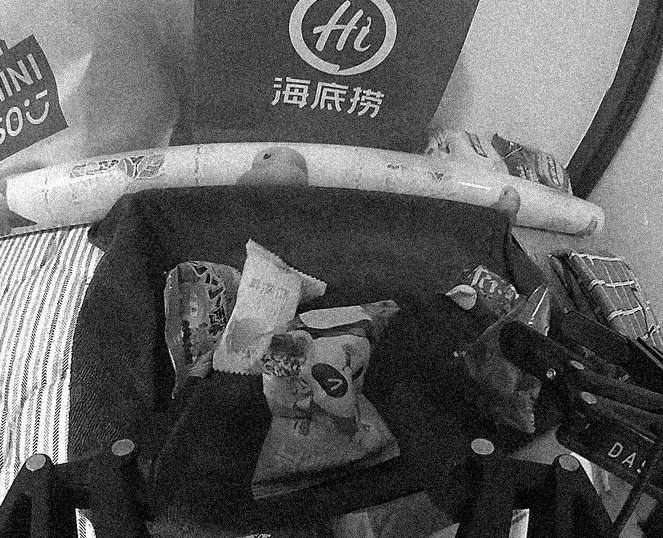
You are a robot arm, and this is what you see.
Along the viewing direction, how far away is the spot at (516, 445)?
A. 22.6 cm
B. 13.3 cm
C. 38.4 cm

B.

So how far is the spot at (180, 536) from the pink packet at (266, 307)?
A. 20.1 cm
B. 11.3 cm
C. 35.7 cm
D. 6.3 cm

B.

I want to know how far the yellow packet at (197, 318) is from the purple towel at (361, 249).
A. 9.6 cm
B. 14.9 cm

B.

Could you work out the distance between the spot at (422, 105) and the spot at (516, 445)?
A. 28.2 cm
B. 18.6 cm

A.

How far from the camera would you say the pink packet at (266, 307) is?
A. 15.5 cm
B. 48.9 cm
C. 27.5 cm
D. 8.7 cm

A.

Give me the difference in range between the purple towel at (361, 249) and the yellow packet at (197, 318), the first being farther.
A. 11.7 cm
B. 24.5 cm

A.

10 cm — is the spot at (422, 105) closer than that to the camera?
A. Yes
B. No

B.

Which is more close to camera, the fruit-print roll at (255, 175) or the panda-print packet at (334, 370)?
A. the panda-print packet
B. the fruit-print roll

A.

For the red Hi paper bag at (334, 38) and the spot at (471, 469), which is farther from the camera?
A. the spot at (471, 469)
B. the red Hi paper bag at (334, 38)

B.

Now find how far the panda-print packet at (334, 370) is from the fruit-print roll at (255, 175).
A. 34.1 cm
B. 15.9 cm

B.

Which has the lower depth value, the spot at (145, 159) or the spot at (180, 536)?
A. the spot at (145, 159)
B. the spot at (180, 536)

B.

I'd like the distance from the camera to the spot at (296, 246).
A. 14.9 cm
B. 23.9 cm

B.

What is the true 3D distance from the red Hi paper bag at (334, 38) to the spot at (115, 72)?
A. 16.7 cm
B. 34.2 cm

A.

